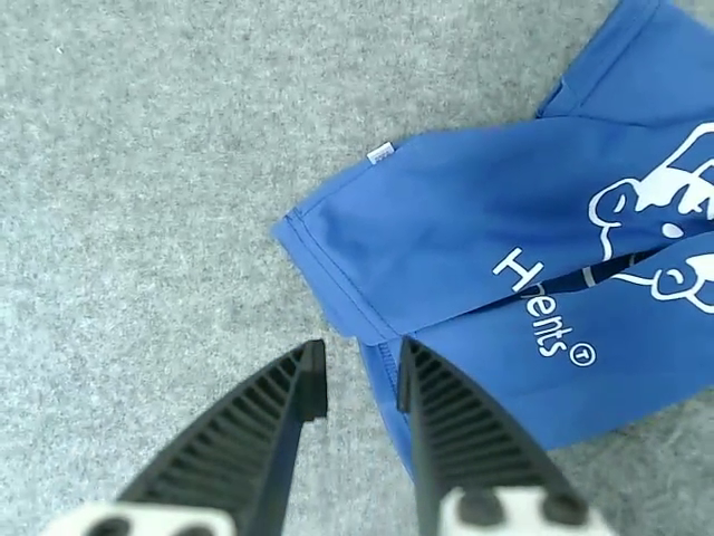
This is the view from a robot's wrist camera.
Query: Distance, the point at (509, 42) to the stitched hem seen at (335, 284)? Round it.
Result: 0.15 meters
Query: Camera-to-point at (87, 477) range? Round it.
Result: 0.27 meters
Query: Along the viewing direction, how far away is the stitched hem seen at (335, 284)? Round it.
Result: 0.26 meters
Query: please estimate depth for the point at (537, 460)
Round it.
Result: 0.09 meters
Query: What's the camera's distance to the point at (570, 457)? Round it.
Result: 0.27 meters
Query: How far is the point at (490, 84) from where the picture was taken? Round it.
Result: 0.26 meters
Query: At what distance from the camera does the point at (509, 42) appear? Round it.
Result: 0.26 meters
